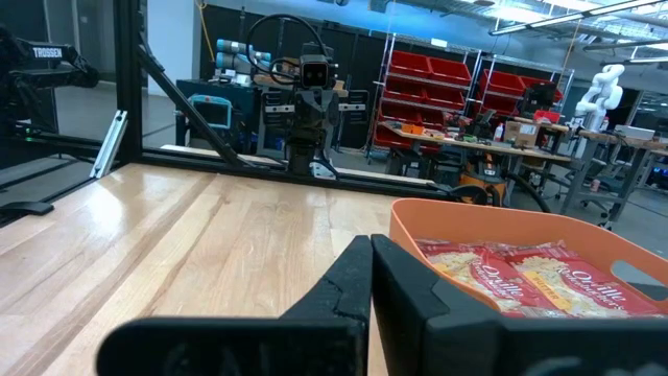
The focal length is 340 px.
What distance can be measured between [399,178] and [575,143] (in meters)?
3.08

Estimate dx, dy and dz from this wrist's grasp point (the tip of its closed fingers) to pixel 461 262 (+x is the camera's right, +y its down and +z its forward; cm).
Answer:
(12.1, 5.7, 24.2)

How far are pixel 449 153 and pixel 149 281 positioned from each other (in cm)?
306.5

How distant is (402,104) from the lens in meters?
3.74

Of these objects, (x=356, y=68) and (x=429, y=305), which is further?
(x=356, y=68)

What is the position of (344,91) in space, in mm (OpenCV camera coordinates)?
(17, -171, 588)

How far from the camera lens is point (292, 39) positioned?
3847 mm

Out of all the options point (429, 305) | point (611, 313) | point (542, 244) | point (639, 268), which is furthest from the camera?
point (542, 244)

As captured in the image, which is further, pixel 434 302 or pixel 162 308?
pixel 162 308

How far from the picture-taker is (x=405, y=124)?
336.6cm

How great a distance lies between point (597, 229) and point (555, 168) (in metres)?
3.82

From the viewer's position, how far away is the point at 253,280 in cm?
39.3

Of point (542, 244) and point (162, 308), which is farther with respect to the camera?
point (542, 244)

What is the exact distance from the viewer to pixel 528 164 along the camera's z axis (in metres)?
3.40

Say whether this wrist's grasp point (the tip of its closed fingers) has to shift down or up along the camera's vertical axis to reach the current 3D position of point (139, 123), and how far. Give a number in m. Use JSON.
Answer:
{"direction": "up", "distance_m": 0.153}

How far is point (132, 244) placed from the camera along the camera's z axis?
422 millimetres

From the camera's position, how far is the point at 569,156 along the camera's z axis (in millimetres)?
3161

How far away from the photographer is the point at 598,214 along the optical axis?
3.39 m

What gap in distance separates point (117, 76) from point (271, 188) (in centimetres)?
36.0

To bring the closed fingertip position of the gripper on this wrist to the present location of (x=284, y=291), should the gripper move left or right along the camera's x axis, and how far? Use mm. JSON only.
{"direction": "left", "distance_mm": 68}

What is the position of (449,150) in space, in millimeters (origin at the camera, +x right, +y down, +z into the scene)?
(1055, -360, 3125)

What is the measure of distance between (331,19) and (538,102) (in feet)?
8.66

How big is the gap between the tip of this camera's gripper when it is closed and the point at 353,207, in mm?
553

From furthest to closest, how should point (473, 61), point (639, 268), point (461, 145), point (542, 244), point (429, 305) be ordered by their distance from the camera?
1. point (473, 61)
2. point (461, 145)
3. point (542, 244)
4. point (639, 268)
5. point (429, 305)

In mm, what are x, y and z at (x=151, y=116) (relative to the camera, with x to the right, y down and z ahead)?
(-2072, -830, 3802)

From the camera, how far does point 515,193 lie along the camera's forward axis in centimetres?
336.9

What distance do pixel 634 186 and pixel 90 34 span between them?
5969 millimetres
